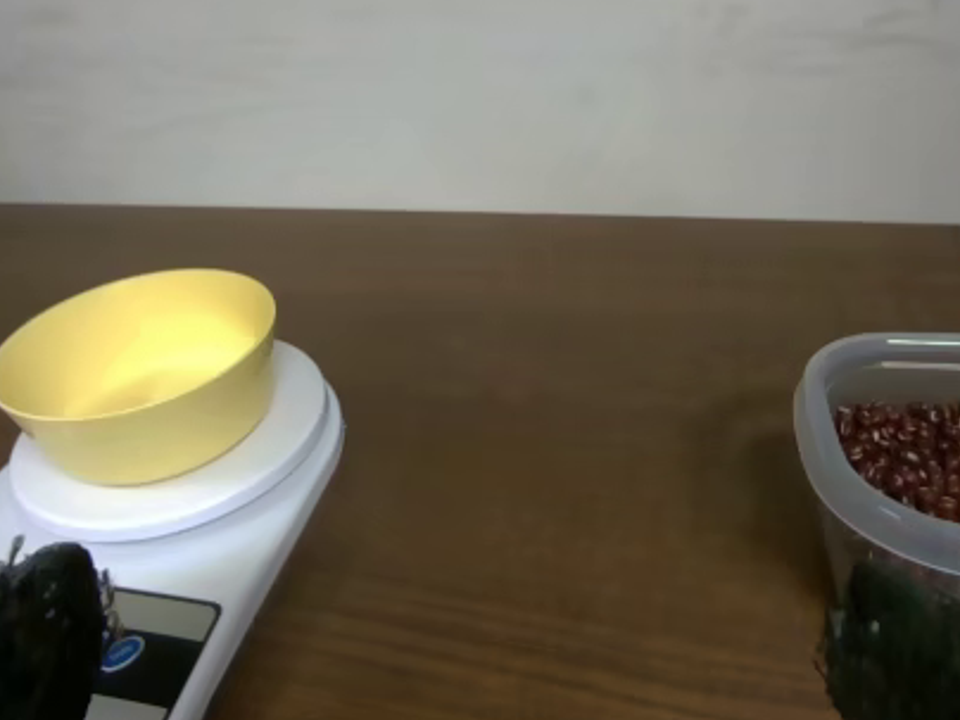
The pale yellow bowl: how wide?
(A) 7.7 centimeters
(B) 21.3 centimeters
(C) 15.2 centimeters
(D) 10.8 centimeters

D

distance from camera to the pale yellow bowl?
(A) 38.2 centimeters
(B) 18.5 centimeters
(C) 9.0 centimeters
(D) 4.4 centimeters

A

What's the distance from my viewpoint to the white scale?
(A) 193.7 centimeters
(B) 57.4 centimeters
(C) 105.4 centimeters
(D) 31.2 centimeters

D

